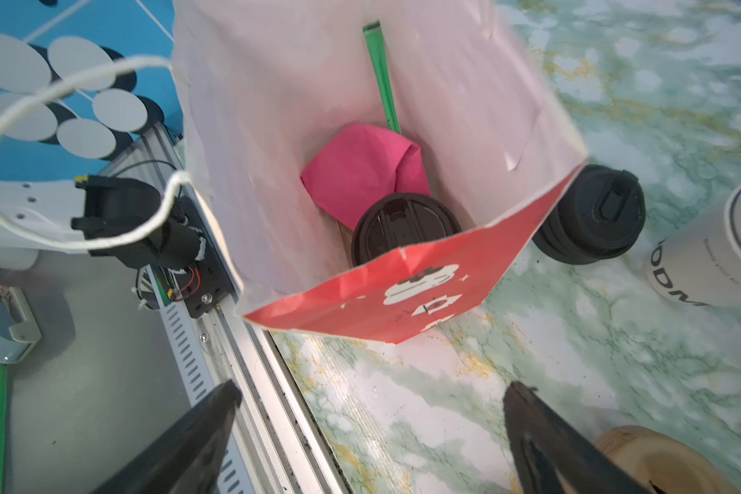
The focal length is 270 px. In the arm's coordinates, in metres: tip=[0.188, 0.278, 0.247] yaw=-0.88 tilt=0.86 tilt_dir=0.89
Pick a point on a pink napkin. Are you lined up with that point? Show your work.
Pink napkin: at (369, 163)
Going straight down, the gripper lands at: (413, 366)
Gap right in the picture ≈ -0.022 m
Gap up in the picture ≈ 0.174 m
Picture right, in the arm's axes = (cos(yaw), sin(yaw)) = (cos(-0.88), sin(-0.88)) = (0.637, -0.771)
Picture up, in the arm's axes = (-sin(yaw), cos(yaw)) = (0.771, 0.637)
Move = gap right * picture right + gap up * picture up = -0.022 * (0.637, -0.771) + 0.174 * (0.771, 0.637) = (0.120, 0.128) m
Goal = tip + move = (0.188, 0.278) + (0.120, 0.128) = (0.308, 0.406) m
Distance to move = sqrt(0.120^2 + 0.128^2) = 0.175 m
Lined up (within 0.02 m)? 0.175 >= 0.02, so no
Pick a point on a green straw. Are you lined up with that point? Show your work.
Green straw: at (371, 31)
Going straight down, the gripper lands at: (413, 366)
Gap right in the picture ≈ -0.003 m
Gap up in the picture ≈ 0.231 m
Picture right, in the arm's axes = (cos(yaw), sin(yaw)) = (cos(-0.88), sin(-0.88)) = (0.637, -0.771)
Picture up, in the arm's axes = (-sin(yaw), cos(yaw)) = (0.771, 0.637)
Move = gap right * picture right + gap up * picture up = -0.003 * (0.637, -0.771) + 0.231 * (0.771, 0.637) = (0.176, 0.149) m
Goal = tip + move = (0.188, 0.278) + (0.176, 0.149) = (0.364, 0.427) m
Distance to move = sqrt(0.176^2 + 0.149^2) = 0.231 m
Lined up (within 0.02 m)? 0.231 >= 0.02, so no
